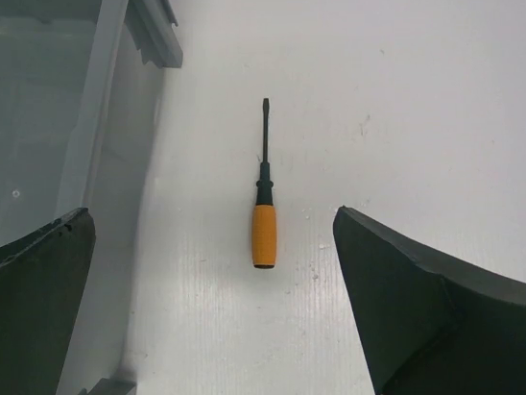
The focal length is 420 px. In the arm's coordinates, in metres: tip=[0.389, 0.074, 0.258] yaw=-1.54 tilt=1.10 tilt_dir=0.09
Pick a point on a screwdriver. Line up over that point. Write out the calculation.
Screwdriver: at (264, 221)
Where the gripper would land: (245, 243)
Offset right in the picture ≈ 0.018 m
Offset up in the picture ≈ 0.018 m
Picture right, in the arm's axes = (cos(yaw), sin(yaw)) = (cos(-1.54), sin(-1.54)) = (0.031, -1.000)
Picture up, in the arm's axes = (-sin(yaw), cos(yaw)) = (1.000, 0.031)
Move = offset right · picture right + offset up · picture up = 0.018 · (0.031, -1.000) + 0.018 · (1.000, 0.031) = (0.019, -0.017) m
Goal = tip + move = (0.389, 0.074) + (0.019, -0.017) = (0.408, 0.057) m
Distance to move = √(0.019² + (-0.017)²) = 0.025 m
Lined up before moving (within 0.02 m)? 0.025 ≥ 0.02, so no
